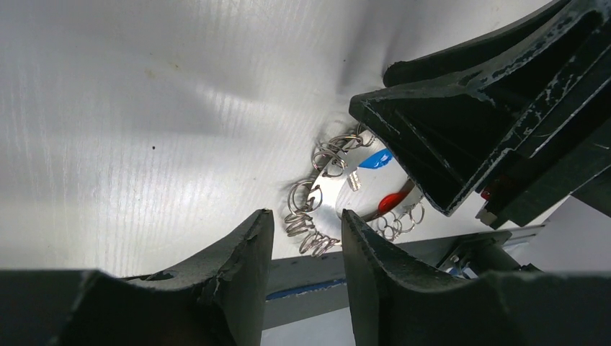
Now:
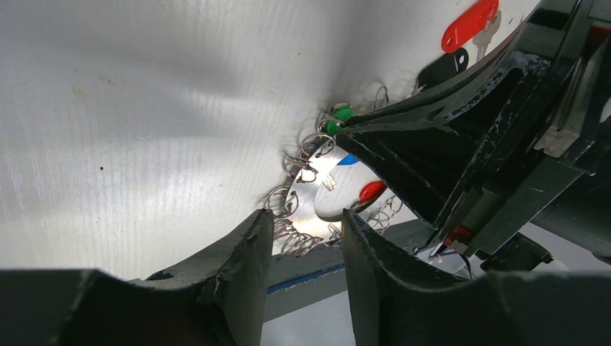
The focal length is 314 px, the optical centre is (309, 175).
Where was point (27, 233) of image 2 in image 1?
[79, 202]
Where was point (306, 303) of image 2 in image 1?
[314, 312]
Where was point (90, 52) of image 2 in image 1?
[163, 40]
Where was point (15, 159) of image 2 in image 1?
[83, 130]
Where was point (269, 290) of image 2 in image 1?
[280, 294]
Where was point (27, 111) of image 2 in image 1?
[102, 87]
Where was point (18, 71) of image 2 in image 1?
[102, 51]
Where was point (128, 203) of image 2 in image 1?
[169, 185]
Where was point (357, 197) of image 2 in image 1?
[376, 209]
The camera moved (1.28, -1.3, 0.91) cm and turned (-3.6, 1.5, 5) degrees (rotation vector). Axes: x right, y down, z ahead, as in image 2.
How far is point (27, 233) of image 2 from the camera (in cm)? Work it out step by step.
Match in image 1: (79, 202)
Lens distortion: small
Without the rotation = (79, 202) rotated by (3.6, -1.5, -5) degrees = (70, 203)
Shift in x = 70 - 27 = 43 px
Pixels from centre = 70 - 309 = -239 px
Depth = (focal length * move right - pixels from centre * move ahead) / shift = (314 * 1.28 - (-239) * 0.91) / 43 = (401.92 - (-217.49)) / 43 = 619.41 / 43 = 14.4 cm
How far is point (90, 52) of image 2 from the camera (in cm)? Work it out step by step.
Match in image 1: (163, 40)
Lens distortion: small
Without the rotation = (163, 40) rotated by (3.6, -1.5, -5) degrees = (136, 28)
Shift in x = 136 - 90 = 46 px
Pixels from centre = 136 - 309 = -173 px
Depth = (focal length * move right - pixels from centre * move ahead) / shift = (314 * 1.28 - (-173) * 0.91) / 46 = (401.92 - (-157.43)) / 46 = 559.35 / 46 = 12.2 cm
